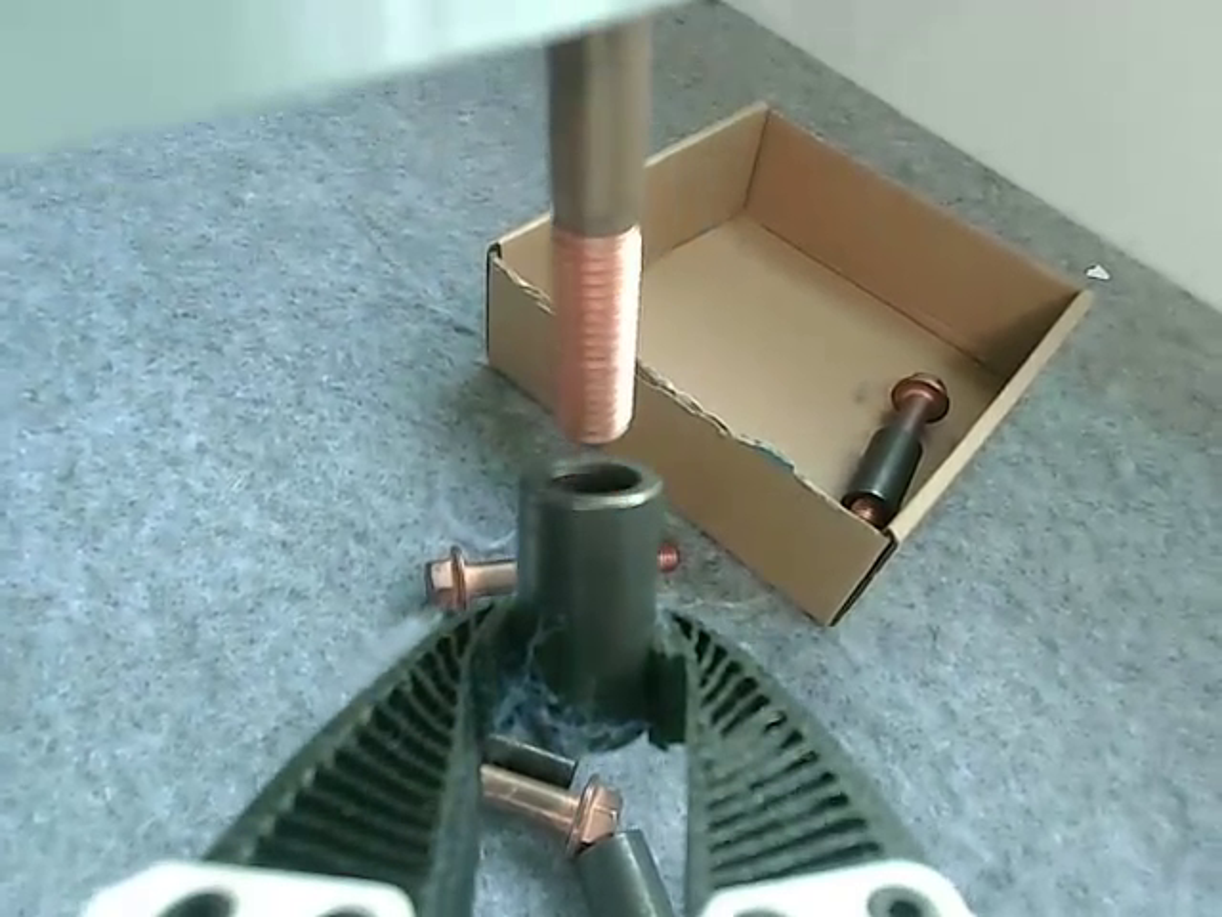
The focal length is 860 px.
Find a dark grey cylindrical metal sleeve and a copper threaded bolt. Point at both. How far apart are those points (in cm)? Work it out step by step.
Dark grey cylindrical metal sleeve: at (592, 514), depth: about 9.4 cm
Copper threaded bolt: at (455, 581), depth: about 23.2 cm
Difference in the image plane: about 5.1 cm
Depth difference = 23.2 - 9.4 = 13.8 cm
Distance = sqrt(difference in the image plane^2 + depth difference^2) = sqrt(5.1^2 + 13.8^2) = 14.7 cm
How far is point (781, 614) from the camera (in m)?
0.259
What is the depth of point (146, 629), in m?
0.226
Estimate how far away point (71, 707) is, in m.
0.211
